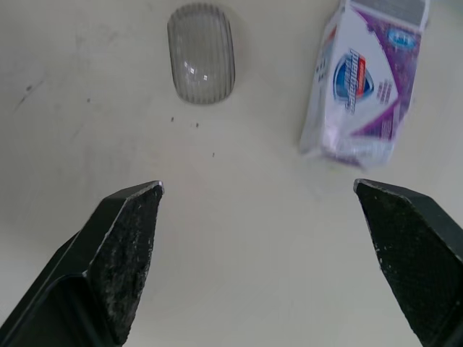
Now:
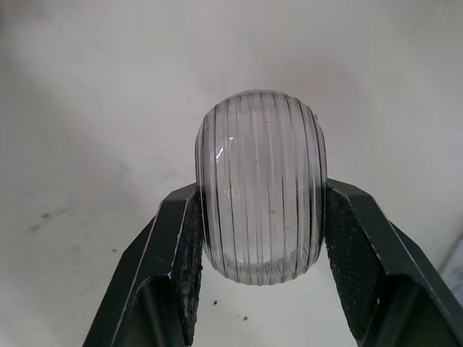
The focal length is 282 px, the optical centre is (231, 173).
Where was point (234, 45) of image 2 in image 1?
out of view
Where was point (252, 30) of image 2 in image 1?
out of view
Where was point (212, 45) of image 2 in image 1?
out of view
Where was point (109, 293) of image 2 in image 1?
on the gripper
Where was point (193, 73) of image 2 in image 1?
out of view
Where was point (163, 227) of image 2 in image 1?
on the gripper
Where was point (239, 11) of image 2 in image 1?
out of view
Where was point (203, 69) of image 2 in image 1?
out of view
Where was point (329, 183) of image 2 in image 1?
on the gripper
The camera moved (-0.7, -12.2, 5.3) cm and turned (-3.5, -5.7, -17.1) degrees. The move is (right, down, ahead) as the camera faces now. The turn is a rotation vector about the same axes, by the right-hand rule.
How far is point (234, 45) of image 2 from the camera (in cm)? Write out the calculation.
Same point in image 1: out of view, so can't triangulate
Depth ≈ 13.7 cm
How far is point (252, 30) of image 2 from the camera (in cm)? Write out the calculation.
Same point in image 1: out of view, so can't triangulate
Depth ≈ 13.6 cm
